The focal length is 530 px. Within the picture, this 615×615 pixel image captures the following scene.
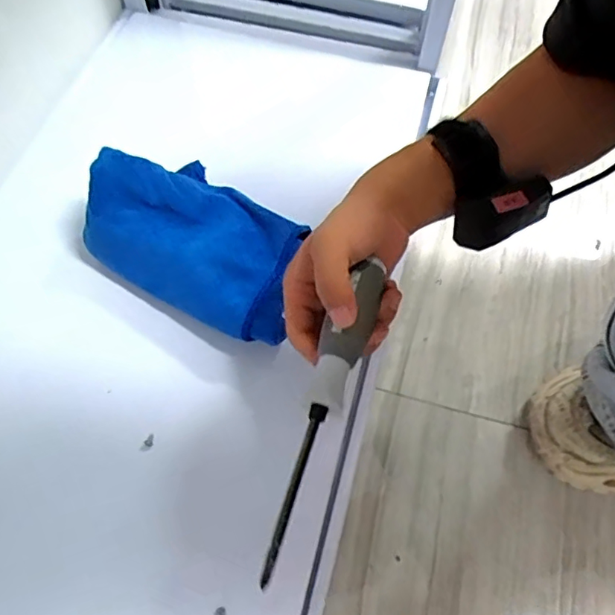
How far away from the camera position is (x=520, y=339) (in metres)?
0.611

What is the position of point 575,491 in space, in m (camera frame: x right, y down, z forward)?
(0.269, 0.185, 0.531)

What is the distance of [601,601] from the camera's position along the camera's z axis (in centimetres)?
48.9

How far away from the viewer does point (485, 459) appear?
21.61 inches

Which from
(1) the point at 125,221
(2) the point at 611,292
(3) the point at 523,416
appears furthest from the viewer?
(2) the point at 611,292

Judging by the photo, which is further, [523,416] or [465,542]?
[523,416]

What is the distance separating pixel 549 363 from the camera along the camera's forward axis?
23.50 inches

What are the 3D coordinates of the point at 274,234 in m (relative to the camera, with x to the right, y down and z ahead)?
(-0.028, -0.060, 0.439)

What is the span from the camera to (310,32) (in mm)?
679

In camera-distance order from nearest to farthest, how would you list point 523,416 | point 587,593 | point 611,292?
point 587,593, point 523,416, point 611,292

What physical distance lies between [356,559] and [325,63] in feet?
1.849

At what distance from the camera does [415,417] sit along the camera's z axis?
56.4 cm

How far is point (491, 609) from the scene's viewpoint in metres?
0.487

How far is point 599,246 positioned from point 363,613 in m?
0.514

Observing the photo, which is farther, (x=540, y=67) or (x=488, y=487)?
(x=488, y=487)

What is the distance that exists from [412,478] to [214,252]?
1.001 feet

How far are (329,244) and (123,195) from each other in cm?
20.8

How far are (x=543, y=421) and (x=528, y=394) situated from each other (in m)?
0.063

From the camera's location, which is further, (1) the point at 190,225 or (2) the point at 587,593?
(2) the point at 587,593

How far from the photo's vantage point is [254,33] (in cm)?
67.4

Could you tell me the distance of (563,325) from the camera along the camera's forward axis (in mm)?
618

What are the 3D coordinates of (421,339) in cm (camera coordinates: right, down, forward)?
(13.1, 3.6, 60.8)

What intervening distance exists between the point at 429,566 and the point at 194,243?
36.9cm
